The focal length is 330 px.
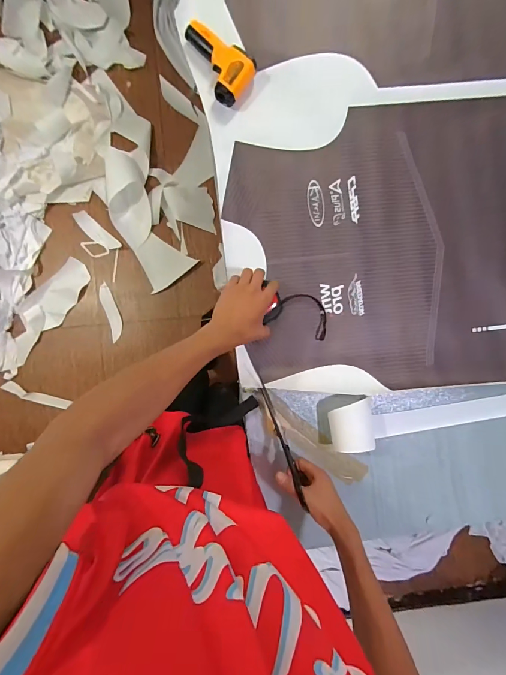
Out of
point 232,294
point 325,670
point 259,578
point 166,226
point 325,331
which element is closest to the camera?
point 325,670

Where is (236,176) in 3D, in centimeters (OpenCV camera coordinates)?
(-3.1, -30.2, 62.7)

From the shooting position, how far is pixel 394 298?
63.7 cm

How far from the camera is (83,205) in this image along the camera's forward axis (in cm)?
130.4

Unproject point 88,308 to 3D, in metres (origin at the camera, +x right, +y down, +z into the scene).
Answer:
(-0.639, -0.113, 1.299)

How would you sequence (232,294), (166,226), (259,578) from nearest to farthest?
(259,578)
(232,294)
(166,226)

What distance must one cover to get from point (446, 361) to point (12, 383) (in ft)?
4.818

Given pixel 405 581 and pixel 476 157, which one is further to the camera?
pixel 405 581

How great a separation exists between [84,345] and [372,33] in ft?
4.141

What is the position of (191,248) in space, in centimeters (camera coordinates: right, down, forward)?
(-24.0, -34.8, 130.8)

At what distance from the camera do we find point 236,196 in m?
0.626

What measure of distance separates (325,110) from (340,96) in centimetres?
3.7

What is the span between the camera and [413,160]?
64.7 cm

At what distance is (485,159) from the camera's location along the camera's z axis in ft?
2.116

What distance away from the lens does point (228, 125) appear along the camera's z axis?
0.622 metres

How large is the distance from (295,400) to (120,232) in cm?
102.7

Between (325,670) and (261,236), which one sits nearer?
(325,670)

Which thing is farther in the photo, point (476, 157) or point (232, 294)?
point (476, 157)

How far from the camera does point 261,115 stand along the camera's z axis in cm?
63.5

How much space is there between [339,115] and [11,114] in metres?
1.323

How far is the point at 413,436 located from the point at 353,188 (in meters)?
0.488

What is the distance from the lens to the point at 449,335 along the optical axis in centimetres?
64.2

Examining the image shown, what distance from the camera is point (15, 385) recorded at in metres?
1.302
